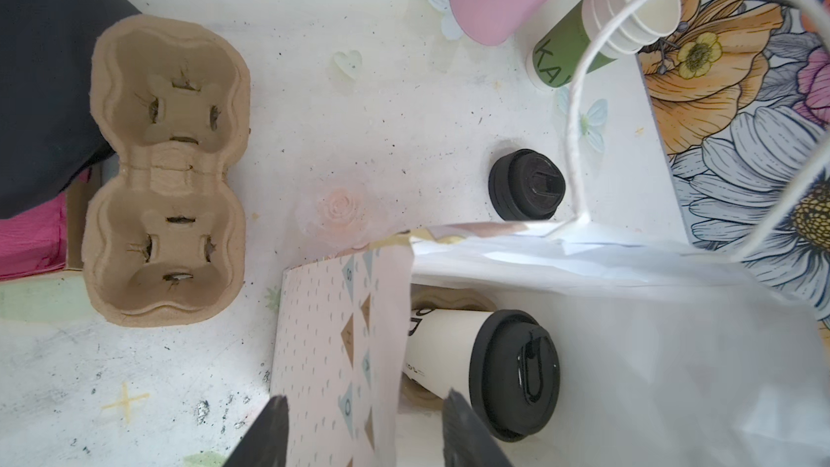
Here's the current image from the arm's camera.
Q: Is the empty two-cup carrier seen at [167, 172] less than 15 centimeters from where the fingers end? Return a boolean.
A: False
